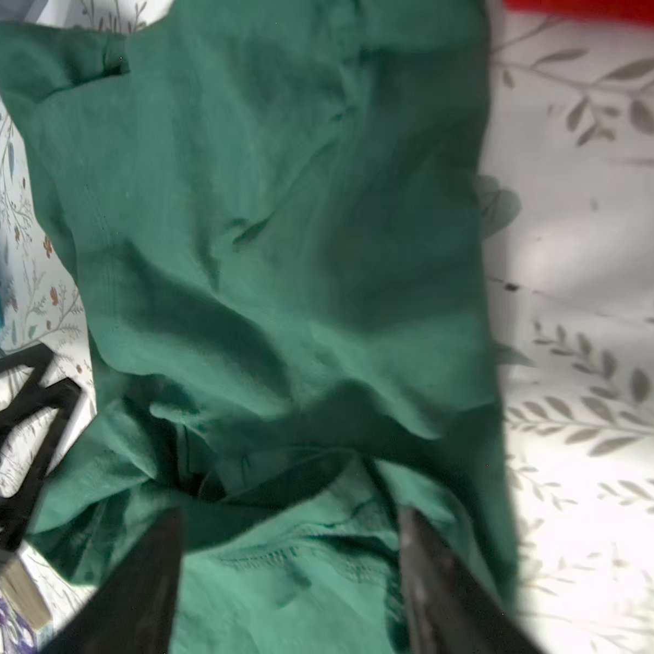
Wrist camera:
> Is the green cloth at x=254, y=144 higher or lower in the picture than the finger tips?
Higher.
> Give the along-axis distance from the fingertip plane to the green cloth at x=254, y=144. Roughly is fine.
9 centimeters.
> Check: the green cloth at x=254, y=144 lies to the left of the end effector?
Yes.
